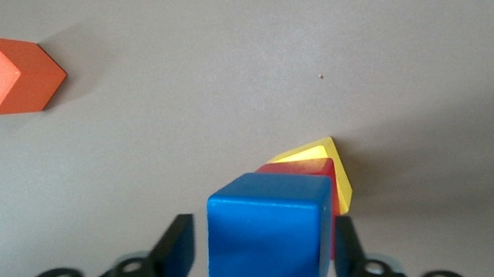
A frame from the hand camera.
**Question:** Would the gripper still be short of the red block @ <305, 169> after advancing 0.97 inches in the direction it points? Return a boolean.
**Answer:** True

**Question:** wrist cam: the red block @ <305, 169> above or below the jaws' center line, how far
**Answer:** Up: 0.6 inches

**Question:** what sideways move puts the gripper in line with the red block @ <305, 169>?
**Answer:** Right: 0.8 inches

